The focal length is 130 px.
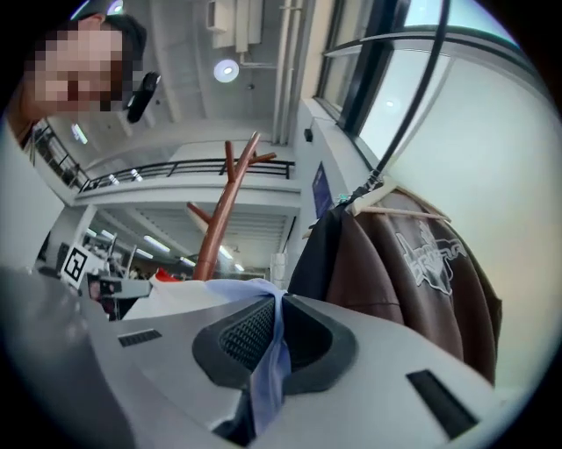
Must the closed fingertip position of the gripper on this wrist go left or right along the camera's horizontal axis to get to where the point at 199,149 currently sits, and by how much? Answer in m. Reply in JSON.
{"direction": "left", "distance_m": 2.121}

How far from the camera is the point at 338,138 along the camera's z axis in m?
0.965

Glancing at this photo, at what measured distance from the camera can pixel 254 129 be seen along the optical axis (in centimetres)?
324.4

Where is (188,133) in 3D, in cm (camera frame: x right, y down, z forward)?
(-279.4, -285.9, 305.4)

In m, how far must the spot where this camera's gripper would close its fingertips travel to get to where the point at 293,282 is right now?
0.139

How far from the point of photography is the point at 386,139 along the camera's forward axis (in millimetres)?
690

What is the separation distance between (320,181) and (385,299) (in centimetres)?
102.6

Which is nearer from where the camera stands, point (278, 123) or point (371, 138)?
point (371, 138)

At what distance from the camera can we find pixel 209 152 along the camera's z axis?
9.265ft

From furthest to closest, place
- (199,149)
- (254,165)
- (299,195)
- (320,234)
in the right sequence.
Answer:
(199,149) → (254,165) → (299,195) → (320,234)

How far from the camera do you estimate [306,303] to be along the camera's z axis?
0.288ft

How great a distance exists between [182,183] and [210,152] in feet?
5.021

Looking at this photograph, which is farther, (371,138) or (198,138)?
(198,138)

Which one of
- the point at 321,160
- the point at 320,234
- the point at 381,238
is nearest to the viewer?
the point at 381,238

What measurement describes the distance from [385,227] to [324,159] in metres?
0.960

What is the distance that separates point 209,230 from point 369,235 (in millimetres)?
270

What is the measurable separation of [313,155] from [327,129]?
29.5cm

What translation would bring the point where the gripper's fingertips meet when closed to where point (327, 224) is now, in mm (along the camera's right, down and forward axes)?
(100, -60, 148)

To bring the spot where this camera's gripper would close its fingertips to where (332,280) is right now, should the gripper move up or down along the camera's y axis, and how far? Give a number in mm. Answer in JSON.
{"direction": "down", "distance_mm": 26}

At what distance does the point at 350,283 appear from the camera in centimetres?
15.5

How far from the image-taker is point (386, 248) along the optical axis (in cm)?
15.7

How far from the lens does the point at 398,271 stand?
0.435 ft

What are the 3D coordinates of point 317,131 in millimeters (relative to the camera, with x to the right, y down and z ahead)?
(369, -958, 1121)

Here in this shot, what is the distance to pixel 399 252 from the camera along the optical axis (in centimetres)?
15.0

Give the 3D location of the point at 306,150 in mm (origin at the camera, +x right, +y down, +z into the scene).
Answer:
(341, -1022, 1594)

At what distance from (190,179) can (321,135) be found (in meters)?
2.045

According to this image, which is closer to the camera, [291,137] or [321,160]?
[321,160]
